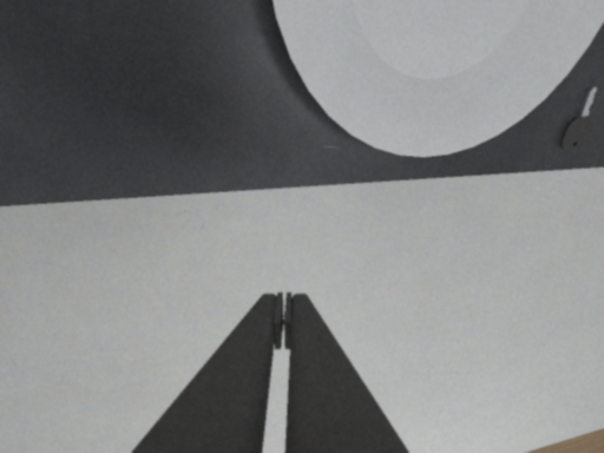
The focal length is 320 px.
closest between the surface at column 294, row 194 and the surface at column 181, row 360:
the surface at column 294, row 194
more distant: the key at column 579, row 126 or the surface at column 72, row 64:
the key at column 579, row 126
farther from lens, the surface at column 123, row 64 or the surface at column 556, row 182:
the surface at column 556, row 182
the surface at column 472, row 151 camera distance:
25.0cm
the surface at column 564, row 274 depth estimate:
35.8cm
